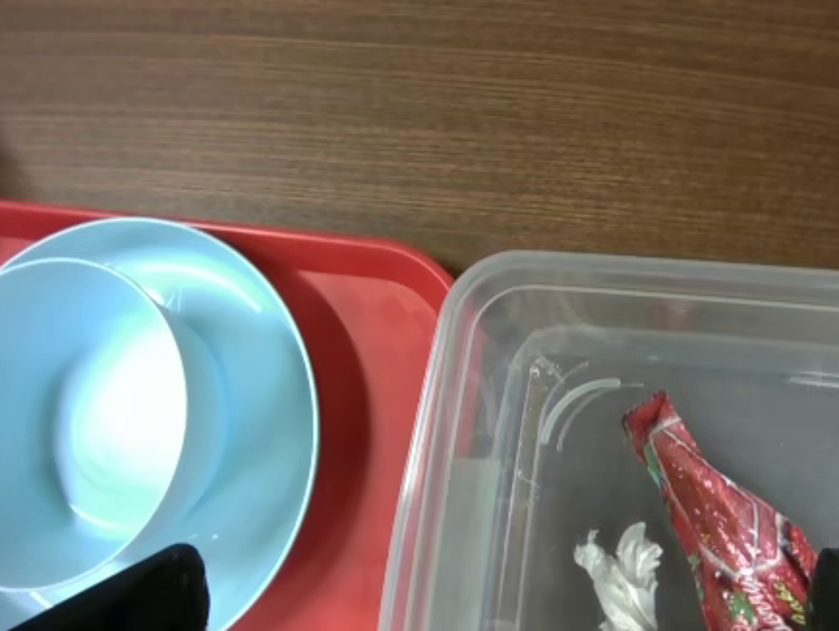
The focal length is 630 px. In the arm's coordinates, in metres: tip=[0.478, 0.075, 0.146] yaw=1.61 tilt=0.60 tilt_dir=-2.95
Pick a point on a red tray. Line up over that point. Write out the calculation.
Red tray: at (364, 289)
Going straight down, the gripper lands at: (547, 501)
Offset right in the picture: about -0.077 m
Offset up in the picture: about 0.086 m
Picture right, in the arm's axes = (cos(yaw), sin(yaw)) = (cos(1.61), sin(1.61)) = (-0.039, 0.999)
Picture up, in the arm's axes = (-sin(yaw), cos(yaw)) = (-0.999, -0.039)
Move = offset right * picture right + offset up * picture up = -0.077 * (-0.039, 0.999) + 0.086 * (-0.999, -0.039) = (-0.083, -0.080) m
Target = tip + move = (0.478, 0.075) + (-0.083, -0.080) = (0.395, -0.005) m
Length of the move = sqrt((-0.083)^2 + (-0.080)^2) = 0.115 m
Already lined up (within 0.02 m)? 0.115 >= 0.02, so no
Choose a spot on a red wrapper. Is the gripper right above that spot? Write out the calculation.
Red wrapper: at (747, 548)
Going straight down, the gripper lands at: (547, 501)
Offset right in the picture: about 0.069 m
Offset up in the picture: about -0.014 m
Picture right, in the arm's axes = (cos(yaw), sin(yaw)) = (cos(1.61), sin(1.61)) = (-0.039, 0.999)
Picture up, in the arm's axes = (-sin(yaw), cos(yaw)) = (-0.999, -0.039)
Move = offset right * picture right + offset up * picture up = 0.069 * (-0.039, 0.999) + (-0.014) * (-0.999, -0.039) = (0.011, 0.069) m
Target = tip + move = (0.478, 0.075) + (0.011, 0.069) = (0.489, 0.144) m
Length of the move = sqrt(0.011^2 + 0.069^2) = 0.070 m
Lined up (within 0.02 m)? 0.070 >= 0.02, so no
